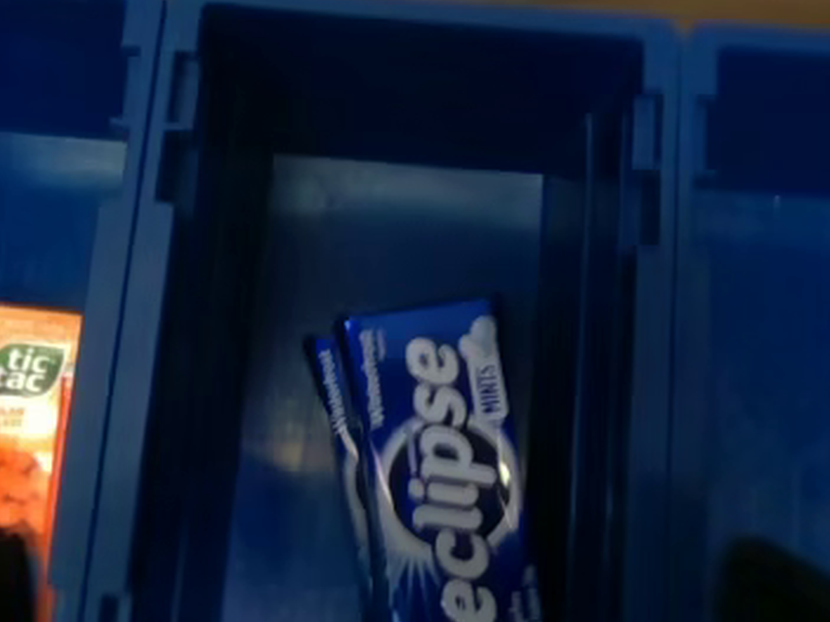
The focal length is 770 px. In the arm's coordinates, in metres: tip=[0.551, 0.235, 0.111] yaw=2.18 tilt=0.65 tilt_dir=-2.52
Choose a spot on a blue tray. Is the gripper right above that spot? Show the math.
Blue tray: at (793, 229)
Going straight down, the gripper lands at: (388, 482)
Offset right in the image ~ 0.116 m
Offset up in the image ~ 0.073 m
Image right, in the arm's axes = (cos(yaw), sin(yaw)) = (cos(2.18), sin(2.18)) = (-0.572, 0.820)
Image up, in the arm's axes = (-sin(yaw), cos(yaw)) = (-0.820, -0.572)
Move = offset right * image right + offset up * image up = 0.116 * (-0.572, 0.820) + 0.073 * (-0.820, -0.572) = (-0.126, 0.053) m
Target = tip + move = (0.551, 0.235) + (-0.126, 0.053) = (0.425, 0.288) m
Length of the move = sqrt((-0.126)**2 + 0.053**2) = 0.137 m
Lined up (within 0.02 m)? 0.137 >= 0.02, so no
